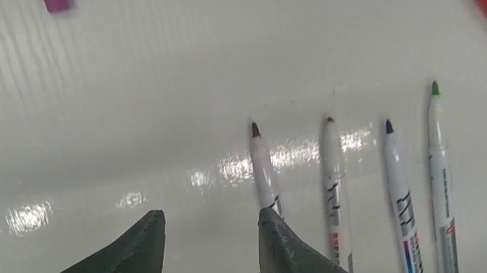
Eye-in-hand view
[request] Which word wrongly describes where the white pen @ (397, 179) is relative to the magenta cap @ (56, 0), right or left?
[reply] left
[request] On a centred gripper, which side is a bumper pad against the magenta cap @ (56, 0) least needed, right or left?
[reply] right
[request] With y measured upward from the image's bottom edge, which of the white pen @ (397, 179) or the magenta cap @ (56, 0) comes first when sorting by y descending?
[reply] the magenta cap
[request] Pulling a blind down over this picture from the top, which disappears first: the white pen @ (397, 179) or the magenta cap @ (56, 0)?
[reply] the magenta cap
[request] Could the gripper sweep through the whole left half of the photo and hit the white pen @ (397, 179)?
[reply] no
